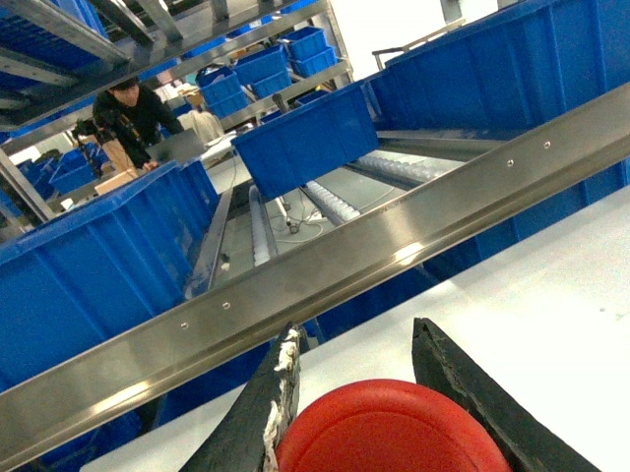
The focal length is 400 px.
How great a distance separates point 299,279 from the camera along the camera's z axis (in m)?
0.501

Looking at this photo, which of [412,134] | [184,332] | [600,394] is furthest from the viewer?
[412,134]

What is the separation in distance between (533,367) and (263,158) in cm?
72.8

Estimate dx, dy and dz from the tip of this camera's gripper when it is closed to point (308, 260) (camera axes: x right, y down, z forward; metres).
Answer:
(-0.026, -0.002, 0.394)

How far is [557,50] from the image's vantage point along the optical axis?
0.511 m

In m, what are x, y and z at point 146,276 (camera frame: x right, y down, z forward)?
(-0.211, 0.040, 0.473)

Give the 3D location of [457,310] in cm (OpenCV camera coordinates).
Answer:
(18.7, 9.4, 55.1)

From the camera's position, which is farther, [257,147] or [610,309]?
[257,147]

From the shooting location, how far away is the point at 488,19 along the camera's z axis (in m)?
0.529

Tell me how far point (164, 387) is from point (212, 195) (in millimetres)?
802

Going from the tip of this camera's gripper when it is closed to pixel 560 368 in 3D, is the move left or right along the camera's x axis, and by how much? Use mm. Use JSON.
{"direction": "right", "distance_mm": 248}

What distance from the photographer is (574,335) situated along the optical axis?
44.9 centimetres

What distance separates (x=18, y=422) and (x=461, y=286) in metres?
0.601

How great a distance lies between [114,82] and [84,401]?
3.052 feet

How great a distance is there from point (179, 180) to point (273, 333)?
46.7cm

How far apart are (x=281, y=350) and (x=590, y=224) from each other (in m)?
0.657

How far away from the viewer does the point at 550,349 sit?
44.6 centimetres

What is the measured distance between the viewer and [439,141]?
0.717 meters

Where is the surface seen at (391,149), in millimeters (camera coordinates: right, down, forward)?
(161, -220, 932)

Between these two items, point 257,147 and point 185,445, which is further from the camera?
point 257,147

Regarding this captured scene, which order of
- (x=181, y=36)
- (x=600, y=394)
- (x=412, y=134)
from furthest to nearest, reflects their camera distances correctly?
(x=181, y=36) > (x=412, y=134) > (x=600, y=394)

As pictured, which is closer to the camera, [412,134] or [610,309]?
[610,309]

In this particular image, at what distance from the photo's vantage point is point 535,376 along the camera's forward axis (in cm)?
42.6

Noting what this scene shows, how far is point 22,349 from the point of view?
46.7 cm

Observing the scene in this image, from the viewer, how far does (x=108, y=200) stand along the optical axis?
43.6 cm

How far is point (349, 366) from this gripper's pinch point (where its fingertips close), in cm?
46.3

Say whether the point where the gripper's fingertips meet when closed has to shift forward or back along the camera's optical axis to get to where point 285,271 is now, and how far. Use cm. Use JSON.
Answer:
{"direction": "forward", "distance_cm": 39.2}
